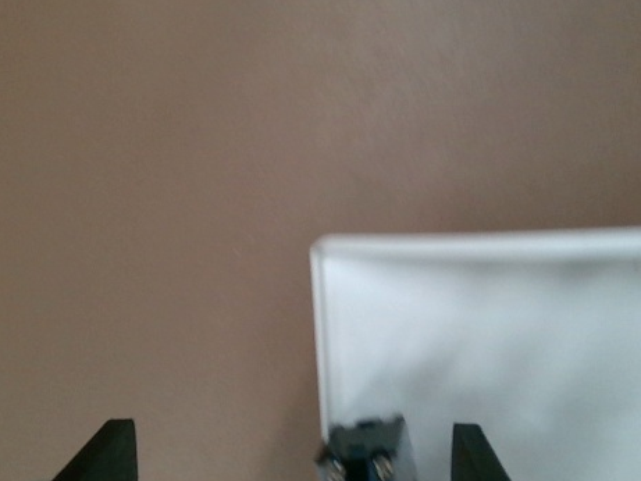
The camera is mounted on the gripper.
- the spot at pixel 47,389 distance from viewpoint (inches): 13
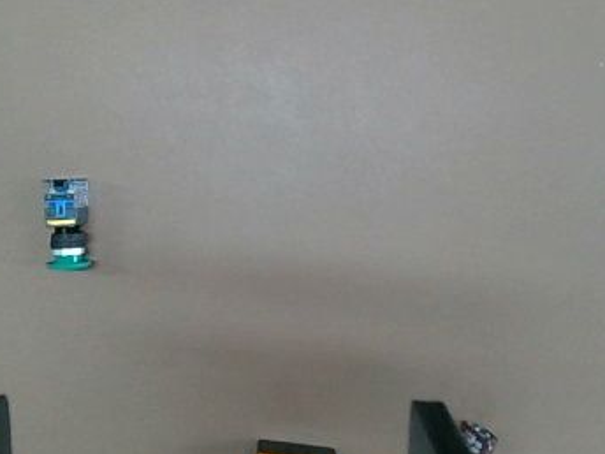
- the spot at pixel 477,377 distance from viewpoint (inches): 25
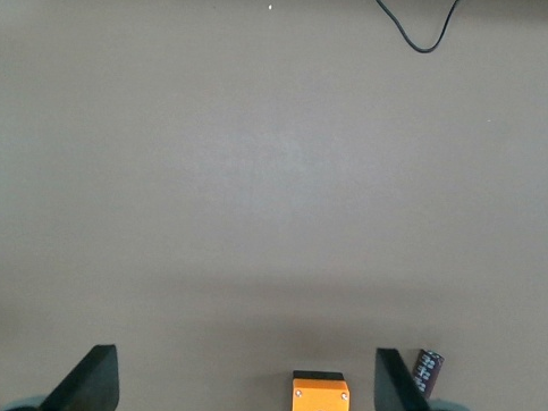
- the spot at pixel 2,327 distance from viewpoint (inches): 25
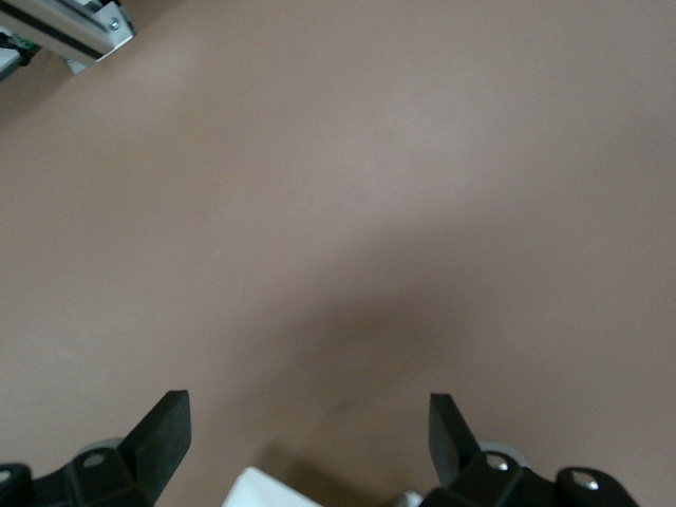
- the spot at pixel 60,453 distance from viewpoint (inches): 19
